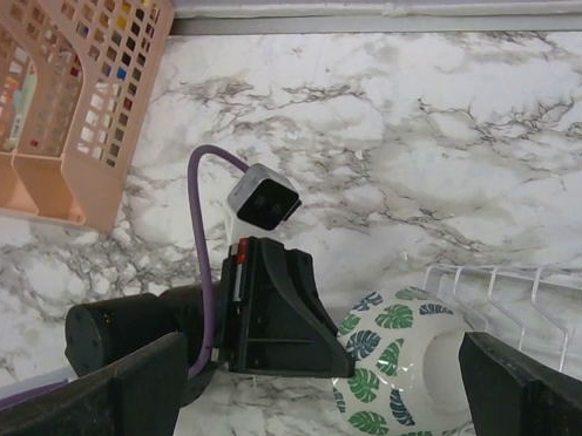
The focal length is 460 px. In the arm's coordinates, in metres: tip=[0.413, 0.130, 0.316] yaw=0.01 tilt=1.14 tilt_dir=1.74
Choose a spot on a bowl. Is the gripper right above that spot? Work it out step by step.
Bowl: at (404, 401)
Spot straight below the gripper: (408, 363)
Error right in the image ≈ -0.004 m
Error up in the image ≈ -0.023 m
Image right, in the arm's axes = (cos(yaw), sin(yaw)) = (cos(0.01), sin(0.01)) = (1.000, 0.010)
Image up, in the arm's axes = (-sin(yaw), cos(yaw)) = (-0.010, 1.000)
Move = error right · image right + error up · image up = -0.004 · (1.000, 0.010) + (-0.023) · (-0.010, 1.000) = (-0.004, -0.023) m
New position = tip + move = (0.413, 0.130) + (-0.004, -0.023) = (0.409, 0.107) m
Length of the move = √((-0.004)² + (-0.023)²) = 0.023 m
Lined up (within 0.02 m)? 0.023 ≥ 0.02, so no
